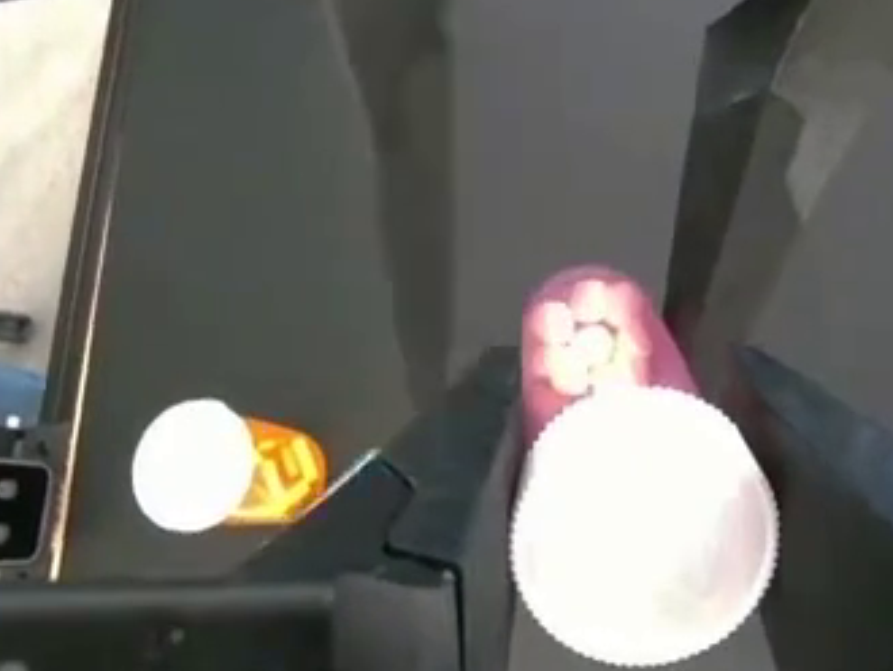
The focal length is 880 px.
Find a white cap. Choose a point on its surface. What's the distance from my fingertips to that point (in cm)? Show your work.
Where the fingertips would meet: pixel (648, 398), depth ≈ 10.9 cm
White cap: pixel (648, 528), depth ≈ 8.1 cm
Forward = object depth − fingertip depth = 8.1 − 10.9 = -2.8 cm
Right of the fingertips ≈ -0.3 cm
Down from the fingertips ≈ 0.7 cm
Distance = √(forward² + right² + down²) = √((-2.8)² + (-0.3)² + 0.7²) = 2.9 cm
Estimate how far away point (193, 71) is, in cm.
46.0
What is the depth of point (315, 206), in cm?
41.4
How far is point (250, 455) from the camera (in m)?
0.315
